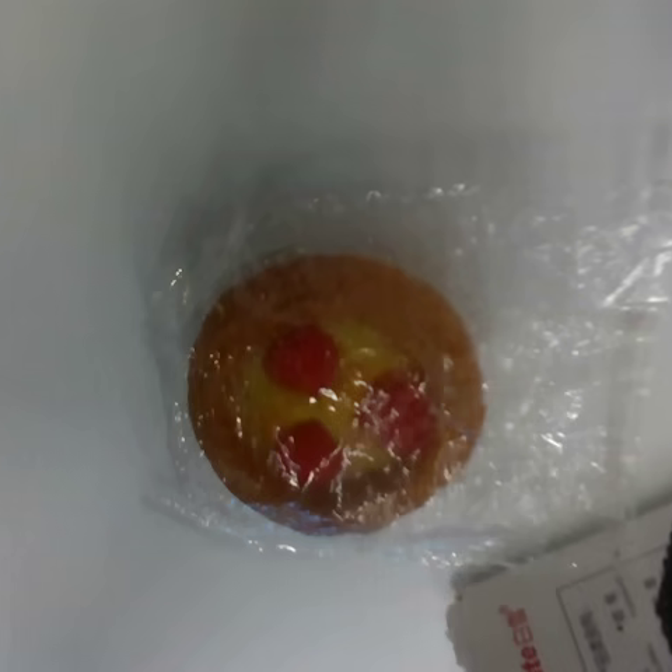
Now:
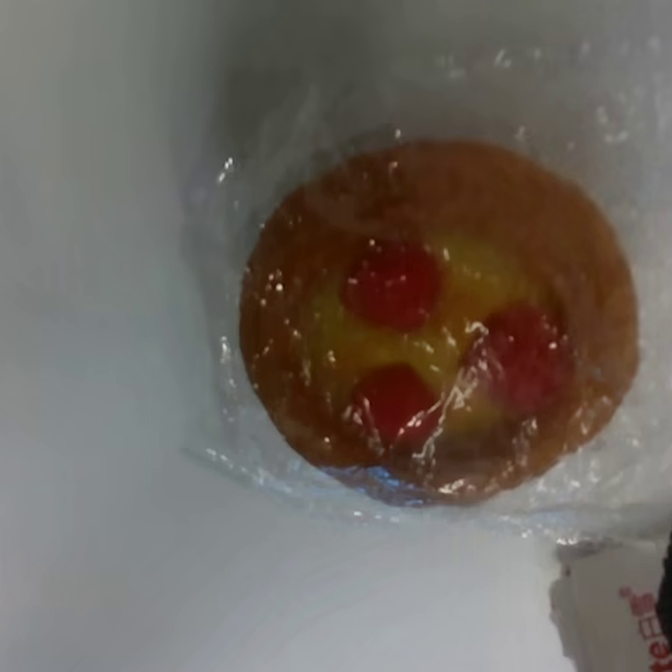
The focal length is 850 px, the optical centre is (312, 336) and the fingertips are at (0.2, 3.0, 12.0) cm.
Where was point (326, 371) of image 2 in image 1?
[255, 426]
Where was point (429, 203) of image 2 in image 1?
[325, 299]
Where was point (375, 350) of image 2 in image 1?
[291, 409]
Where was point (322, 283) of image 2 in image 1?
[249, 359]
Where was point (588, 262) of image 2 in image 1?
[439, 339]
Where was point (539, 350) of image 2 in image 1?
[409, 404]
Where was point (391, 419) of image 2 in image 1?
[305, 462]
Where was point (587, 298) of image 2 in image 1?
[439, 365]
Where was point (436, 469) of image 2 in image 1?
[342, 502]
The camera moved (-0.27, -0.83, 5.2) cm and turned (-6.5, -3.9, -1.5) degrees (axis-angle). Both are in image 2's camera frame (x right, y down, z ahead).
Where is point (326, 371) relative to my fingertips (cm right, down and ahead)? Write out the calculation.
Same point in image 1: (255, 426)
Lens distortion: small
Without the rotation = (255, 426) rotated by (6.5, 3.9, 1.5) degrees = (312, 328)
Parallax in y = 328 - 371 = -43 px
Pixels from centre = 328 - 336 = -8 px
Depth = (focal length * move down - pixels from centre * move ahead) / parallax = (850 * (-0.83) - (-8) * 5.2) / (-43) = (-705.5 - (-41.6)) / (-43) = -663.9 / (-43) = 15.4 cm
Right of the camera = (x - centre x) * depth / focal length = (326 - 312) * 15.4 / 850 = 0.3 cm
Down from the camera = (y - centre y) * depth / focal length = (371 - 336) * 15.4 / 850 = 0.6 cm
Offset = (right, down, depth) - fingertips = (0.3, 0.6, 15.4) - (0.2, 3.0, 12.0) = (0.1, -2.4, 3.4) cm
Between the fingers? no
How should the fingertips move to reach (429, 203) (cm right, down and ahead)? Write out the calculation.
Same point in image 1: (325, 299)
Lens distortion: small
Without the rotation = (325, 299) rotated by (6.5, 3.9, 1.5) degrees = (386, 202)
Parallax in x = 386 - 429 = -43 px
Pixels from centre = 386 - 312 = 74 px
Depth = (focal length * move right - pixels from centre * move ahead) / parallax = (850 * (-0.27) - 74 * 5.2) / (-43) = (-229.5 - 384.8) / (-43) = -614.3 / (-43) = 14.3 cm
Right of the camera = (x - centre x) * depth / focal length = (429 - 312) * 14.3 / 850 = 2.0 cm
Down from the camera = (y - centre y) * depth / focal length = (203 - 336) * 14.3 / 850 = -2.2 cm
Offset = (right, down, depth) - fingertips = (2.0, -2.2, 14.3) - (0.2, 3.0, 12.0) = (1.8, -5.2, 2.3) cm
Between the fingers? no
